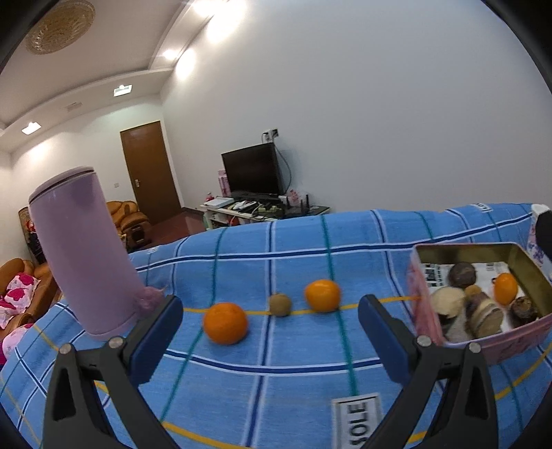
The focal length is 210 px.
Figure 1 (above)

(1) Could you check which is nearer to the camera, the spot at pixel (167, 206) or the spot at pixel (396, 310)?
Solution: the spot at pixel (396, 310)
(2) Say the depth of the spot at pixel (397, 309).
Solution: around 19.1 cm
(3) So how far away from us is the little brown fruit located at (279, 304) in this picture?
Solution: around 22.4 cm
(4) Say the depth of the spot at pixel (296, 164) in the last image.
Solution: around 163.2 cm
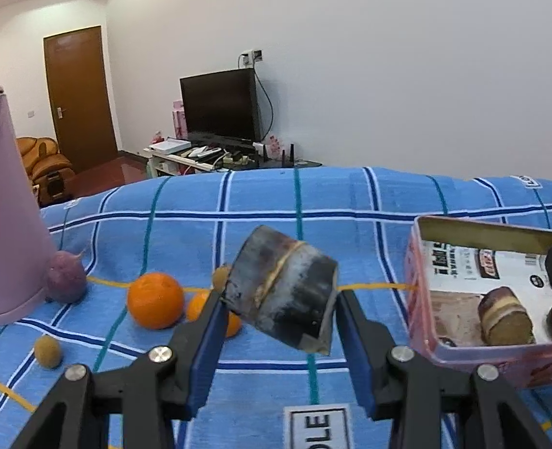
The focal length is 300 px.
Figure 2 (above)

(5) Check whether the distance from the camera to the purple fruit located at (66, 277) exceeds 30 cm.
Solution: no
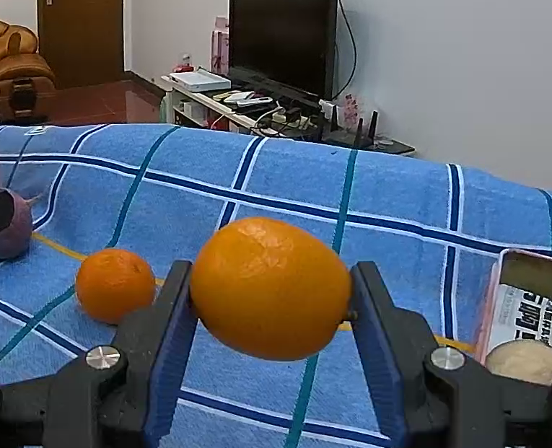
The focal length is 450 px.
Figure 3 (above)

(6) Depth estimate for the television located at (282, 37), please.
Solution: around 180.1 cm
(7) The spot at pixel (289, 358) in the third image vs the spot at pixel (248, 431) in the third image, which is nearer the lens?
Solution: the spot at pixel (289, 358) in the third image
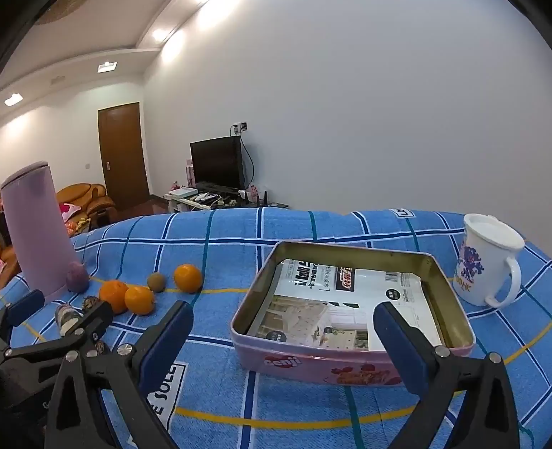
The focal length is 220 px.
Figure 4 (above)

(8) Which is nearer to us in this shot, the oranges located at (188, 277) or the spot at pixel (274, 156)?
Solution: the oranges located at (188, 277)
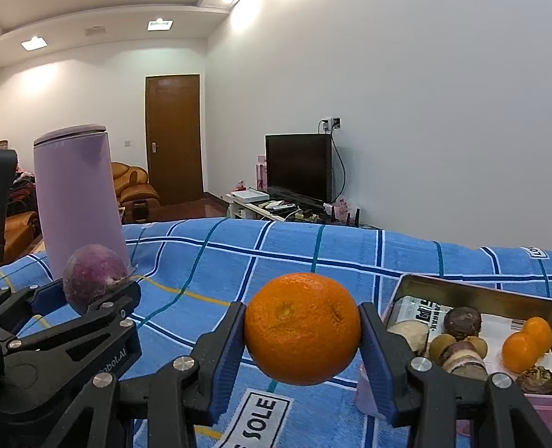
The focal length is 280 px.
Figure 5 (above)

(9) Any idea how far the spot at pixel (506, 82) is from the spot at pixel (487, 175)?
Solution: around 44.2 cm
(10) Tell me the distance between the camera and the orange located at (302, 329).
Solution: around 9.2 cm
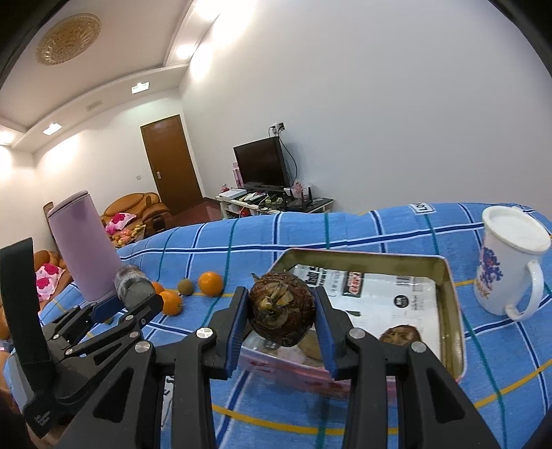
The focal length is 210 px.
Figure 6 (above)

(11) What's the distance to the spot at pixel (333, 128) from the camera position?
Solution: around 125.9 cm
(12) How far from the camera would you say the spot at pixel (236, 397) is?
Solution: around 14.8 cm
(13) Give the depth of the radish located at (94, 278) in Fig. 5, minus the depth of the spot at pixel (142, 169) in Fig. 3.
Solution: -18.3 cm
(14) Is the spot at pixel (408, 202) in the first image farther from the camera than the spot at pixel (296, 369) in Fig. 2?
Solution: yes
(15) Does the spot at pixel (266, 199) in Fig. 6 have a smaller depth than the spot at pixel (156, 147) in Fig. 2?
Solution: yes
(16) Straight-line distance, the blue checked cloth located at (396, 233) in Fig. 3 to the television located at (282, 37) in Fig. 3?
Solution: around 171.3 cm
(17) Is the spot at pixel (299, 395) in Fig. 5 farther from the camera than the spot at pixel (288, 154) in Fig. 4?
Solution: no
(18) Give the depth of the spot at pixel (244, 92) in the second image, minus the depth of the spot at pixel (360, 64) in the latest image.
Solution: 74.1 cm
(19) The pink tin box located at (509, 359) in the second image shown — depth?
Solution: around 11.7 cm
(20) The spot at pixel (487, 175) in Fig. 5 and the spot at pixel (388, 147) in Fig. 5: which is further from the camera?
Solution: the spot at pixel (388, 147) in Fig. 5
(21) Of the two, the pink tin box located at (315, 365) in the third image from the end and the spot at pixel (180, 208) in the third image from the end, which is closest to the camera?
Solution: the pink tin box located at (315, 365) in the third image from the end
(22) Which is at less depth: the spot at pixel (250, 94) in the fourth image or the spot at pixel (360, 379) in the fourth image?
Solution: the spot at pixel (360, 379) in the fourth image
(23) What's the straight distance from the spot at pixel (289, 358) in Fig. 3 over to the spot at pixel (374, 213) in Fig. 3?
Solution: around 20.8 cm
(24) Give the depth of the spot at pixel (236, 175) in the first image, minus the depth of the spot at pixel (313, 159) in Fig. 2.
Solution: 43.3 cm
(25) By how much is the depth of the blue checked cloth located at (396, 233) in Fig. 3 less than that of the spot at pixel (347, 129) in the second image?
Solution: 110.0 cm
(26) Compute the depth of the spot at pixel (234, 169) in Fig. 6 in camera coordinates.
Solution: around 249.2 cm
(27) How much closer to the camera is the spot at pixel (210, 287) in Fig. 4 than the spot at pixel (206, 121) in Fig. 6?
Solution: 255.0 cm
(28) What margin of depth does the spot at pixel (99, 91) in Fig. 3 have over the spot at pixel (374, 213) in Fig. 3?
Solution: around 353.2 cm
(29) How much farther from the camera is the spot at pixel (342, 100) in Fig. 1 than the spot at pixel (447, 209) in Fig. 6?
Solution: 87.1 cm
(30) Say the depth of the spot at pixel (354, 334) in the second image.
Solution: around 8.9 cm
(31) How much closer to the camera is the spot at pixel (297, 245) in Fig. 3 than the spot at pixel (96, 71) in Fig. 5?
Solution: 314.1 cm
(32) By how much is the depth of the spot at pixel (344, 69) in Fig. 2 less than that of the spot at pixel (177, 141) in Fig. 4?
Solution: 132.1 cm
